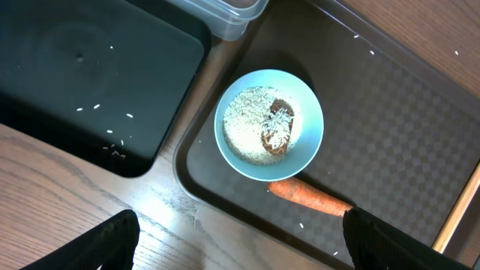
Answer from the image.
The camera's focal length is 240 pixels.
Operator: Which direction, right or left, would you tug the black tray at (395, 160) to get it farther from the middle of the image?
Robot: Right.
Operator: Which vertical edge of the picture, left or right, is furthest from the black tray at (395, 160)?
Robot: Left.
